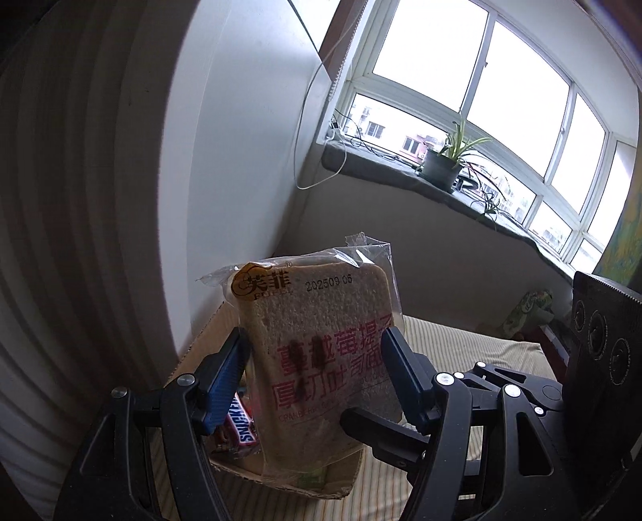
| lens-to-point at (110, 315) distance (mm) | 184 |
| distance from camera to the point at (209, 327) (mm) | 219 |
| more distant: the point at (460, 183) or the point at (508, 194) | point at (508, 194) |
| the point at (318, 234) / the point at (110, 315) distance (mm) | 685 |
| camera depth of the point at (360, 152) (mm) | 739 |
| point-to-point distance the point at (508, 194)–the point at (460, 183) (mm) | 649 |
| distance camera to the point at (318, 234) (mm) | 814 |
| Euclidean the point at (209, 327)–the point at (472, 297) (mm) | 983 |
